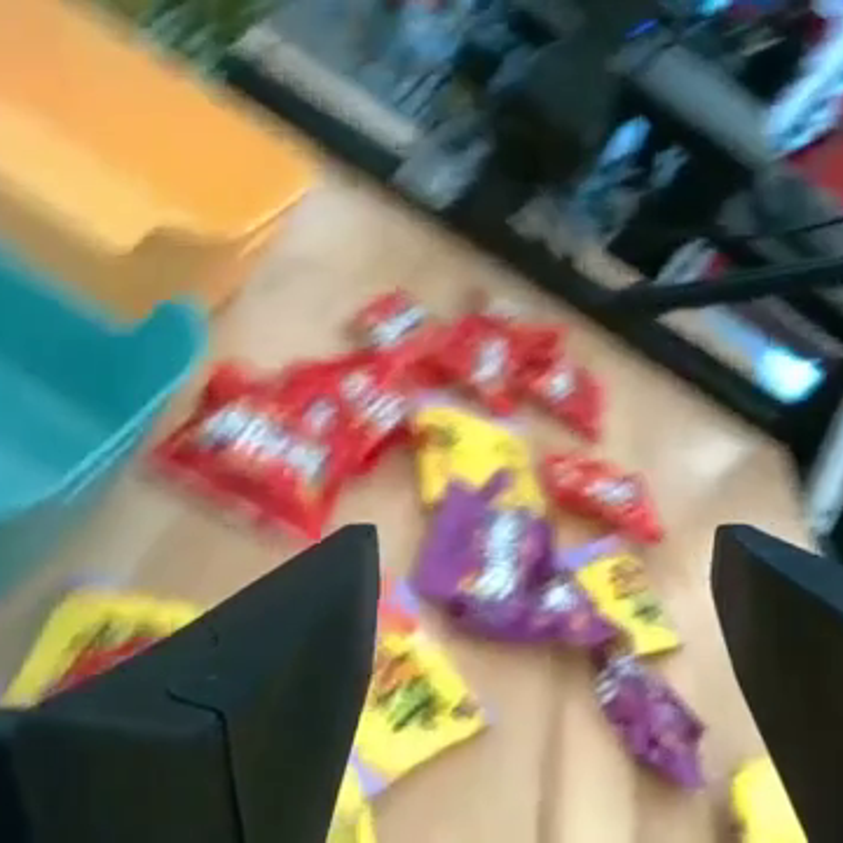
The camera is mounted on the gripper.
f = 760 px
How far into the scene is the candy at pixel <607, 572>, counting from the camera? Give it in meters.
about 0.416 m
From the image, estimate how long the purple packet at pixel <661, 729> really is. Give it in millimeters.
about 67 mm
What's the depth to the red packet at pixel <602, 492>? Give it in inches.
about 18.7 in
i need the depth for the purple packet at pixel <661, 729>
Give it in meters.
about 0.358 m
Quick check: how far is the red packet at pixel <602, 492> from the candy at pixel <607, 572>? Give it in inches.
about 2.8 in
